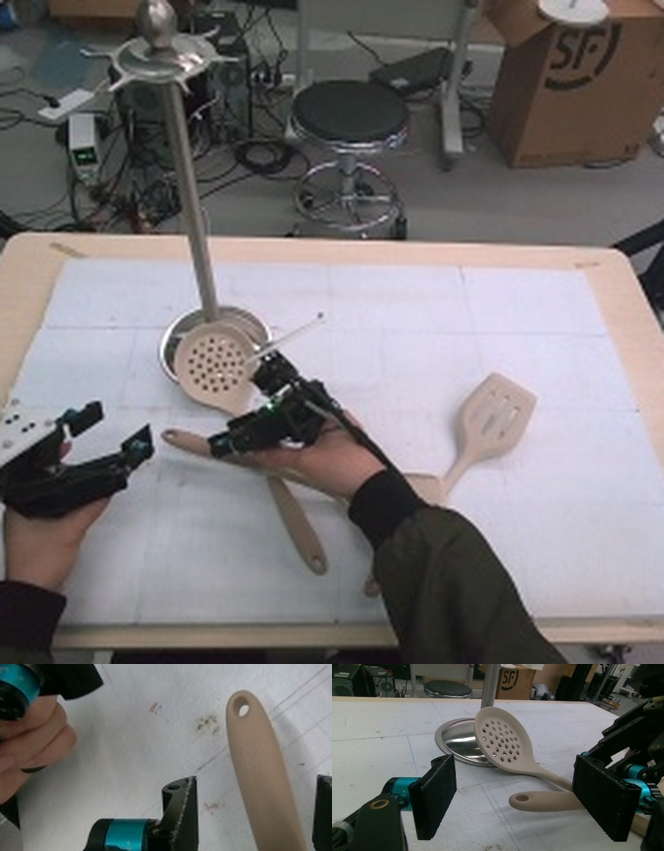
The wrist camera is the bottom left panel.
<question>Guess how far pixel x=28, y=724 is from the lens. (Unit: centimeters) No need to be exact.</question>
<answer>21</answer>
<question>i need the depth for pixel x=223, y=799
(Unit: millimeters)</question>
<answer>180</answer>
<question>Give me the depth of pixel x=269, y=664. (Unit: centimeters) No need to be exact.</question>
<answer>20</answer>
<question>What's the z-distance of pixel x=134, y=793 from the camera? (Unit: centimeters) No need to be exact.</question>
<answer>22</answer>
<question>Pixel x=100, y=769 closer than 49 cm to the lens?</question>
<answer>Yes.</answer>
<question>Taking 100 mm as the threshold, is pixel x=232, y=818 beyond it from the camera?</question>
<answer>Yes.</answer>
